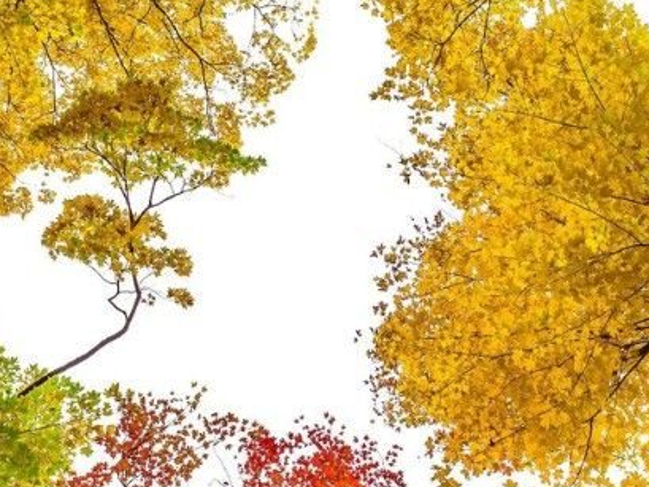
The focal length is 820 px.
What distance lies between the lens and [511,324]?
20.9 ft

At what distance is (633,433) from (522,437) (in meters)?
1.86

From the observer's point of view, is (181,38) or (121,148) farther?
(181,38)

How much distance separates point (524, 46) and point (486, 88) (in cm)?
52

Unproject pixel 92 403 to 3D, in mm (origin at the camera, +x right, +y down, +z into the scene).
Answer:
(-1863, 1288, 6500)

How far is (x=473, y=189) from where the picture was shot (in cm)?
914

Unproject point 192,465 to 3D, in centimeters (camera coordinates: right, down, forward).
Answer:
(-198, 333, 1220)

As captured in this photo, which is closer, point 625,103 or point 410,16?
point 625,103

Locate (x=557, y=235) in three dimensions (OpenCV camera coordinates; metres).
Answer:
(1.59, -0.05, 5.73)

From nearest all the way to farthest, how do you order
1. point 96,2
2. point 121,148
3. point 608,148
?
point 608,148 → point 121,148 → point 96,2

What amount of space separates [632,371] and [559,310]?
125 cm

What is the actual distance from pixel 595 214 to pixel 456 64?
2.58 meters

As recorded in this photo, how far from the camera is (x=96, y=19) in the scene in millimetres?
10785

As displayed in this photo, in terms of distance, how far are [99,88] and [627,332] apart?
8.27 m

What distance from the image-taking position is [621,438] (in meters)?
7.07

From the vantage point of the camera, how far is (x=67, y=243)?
7.84 meters

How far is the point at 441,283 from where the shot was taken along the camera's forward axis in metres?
9.40

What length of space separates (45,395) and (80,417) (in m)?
0.38

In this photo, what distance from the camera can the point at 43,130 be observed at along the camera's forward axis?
7967mm

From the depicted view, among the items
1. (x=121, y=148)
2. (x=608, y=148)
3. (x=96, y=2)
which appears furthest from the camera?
(x=96, y=2)

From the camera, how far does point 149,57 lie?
470 inches

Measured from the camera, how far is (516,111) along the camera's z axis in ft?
19.4

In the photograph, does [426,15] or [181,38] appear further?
[181,38]
